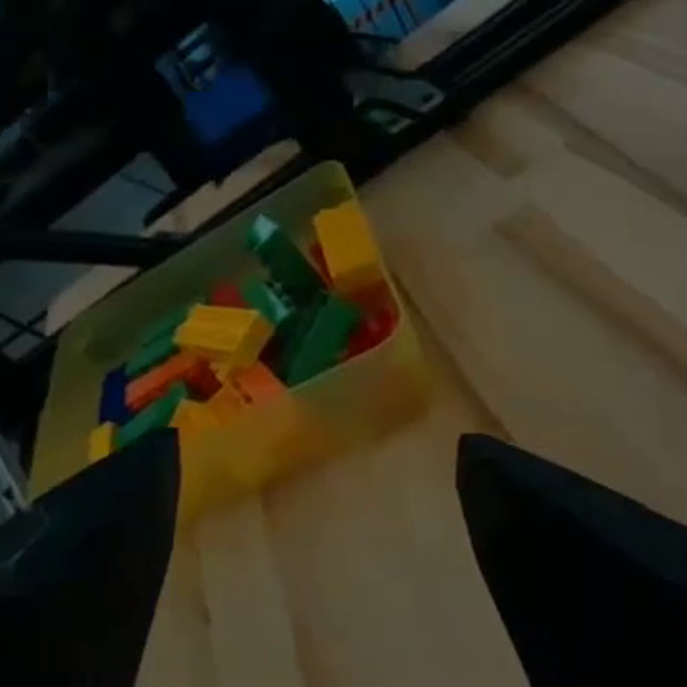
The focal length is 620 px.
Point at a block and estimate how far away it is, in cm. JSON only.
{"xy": [344, 235], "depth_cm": 39.3}
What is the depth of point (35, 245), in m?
0.484
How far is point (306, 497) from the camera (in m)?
0.346
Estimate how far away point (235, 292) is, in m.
0.455
